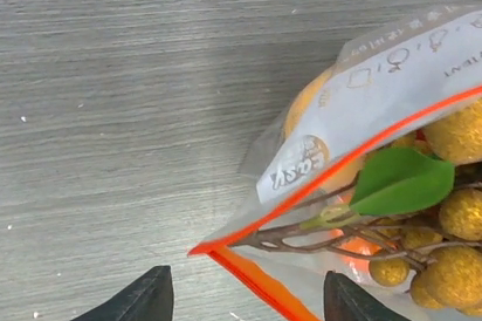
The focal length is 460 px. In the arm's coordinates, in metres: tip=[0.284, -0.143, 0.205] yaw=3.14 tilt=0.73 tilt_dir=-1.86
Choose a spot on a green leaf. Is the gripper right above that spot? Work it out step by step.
Green leaf: pixel (399, 182)
Spot straight below the gripper: (230, 259)
Error right in the picture ≈ 0.061 m
Error up in the picture ≈ 0.029 m
Picture right, in the arm's axes = (cos(yaw), sin(yaw)) = (cos(3.14), sin(3.14)) = (-1.000, 0.002)
Picture up, in the arm's axes = (-sin(yaw), cos(yaw)) = (-0.002, -1.000)
Move = error right × picture right + error up × picture up = 0.061 × (-1.000, 0.002) + 0.029 × (-0.002, -1.000) = (-0.061, -0.029) m
New position = tip + move = (0.284, -0.143) + (-0.061, -0.029) = (0.223, -0.172) m
Distance to move = √((-0.061)² + (-0.029)²) = 0.068 m
Lined up (within 0.02 m)? 0.068 ≥ 0.02, so no
